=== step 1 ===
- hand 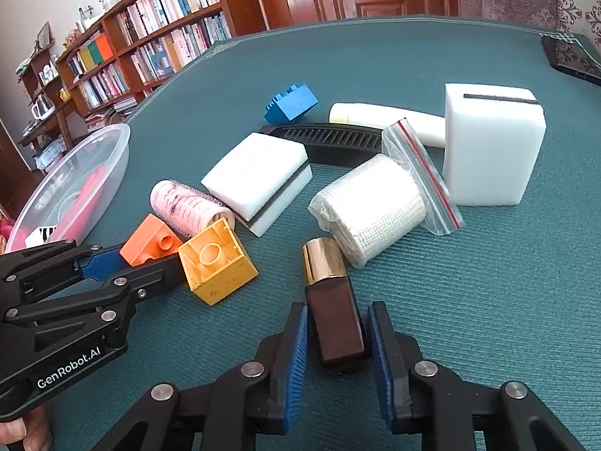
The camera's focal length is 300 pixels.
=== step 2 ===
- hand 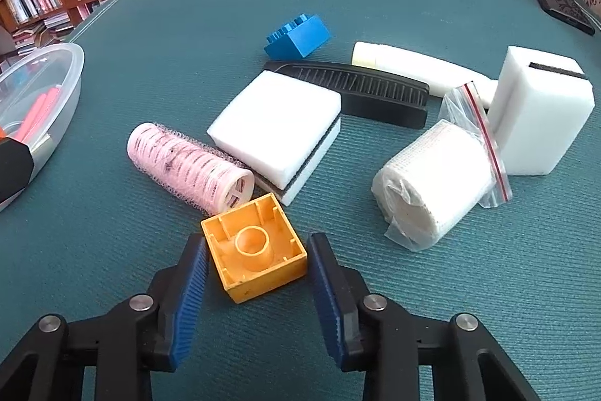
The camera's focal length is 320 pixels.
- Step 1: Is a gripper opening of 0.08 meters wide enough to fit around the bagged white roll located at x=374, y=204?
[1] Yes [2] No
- 1
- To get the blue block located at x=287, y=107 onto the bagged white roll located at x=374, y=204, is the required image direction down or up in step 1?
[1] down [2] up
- 1
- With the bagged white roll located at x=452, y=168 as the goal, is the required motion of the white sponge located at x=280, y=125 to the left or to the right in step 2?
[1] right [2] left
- 1
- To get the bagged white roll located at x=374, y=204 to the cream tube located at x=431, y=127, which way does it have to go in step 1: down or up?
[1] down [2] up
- 2
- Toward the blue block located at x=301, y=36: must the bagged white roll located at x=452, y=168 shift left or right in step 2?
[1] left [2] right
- 1
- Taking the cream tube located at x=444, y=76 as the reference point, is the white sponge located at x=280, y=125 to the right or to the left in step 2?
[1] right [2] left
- 2
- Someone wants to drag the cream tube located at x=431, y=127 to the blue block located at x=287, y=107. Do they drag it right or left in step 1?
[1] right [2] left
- 2
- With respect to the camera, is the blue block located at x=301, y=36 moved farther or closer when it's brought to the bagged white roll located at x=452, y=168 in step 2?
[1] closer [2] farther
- 1
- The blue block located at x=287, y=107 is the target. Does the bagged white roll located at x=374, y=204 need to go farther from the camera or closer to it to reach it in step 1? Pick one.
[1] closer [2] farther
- 2
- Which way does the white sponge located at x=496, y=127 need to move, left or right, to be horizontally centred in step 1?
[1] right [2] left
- 2
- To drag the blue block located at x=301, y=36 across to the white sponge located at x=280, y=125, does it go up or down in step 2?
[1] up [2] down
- 2
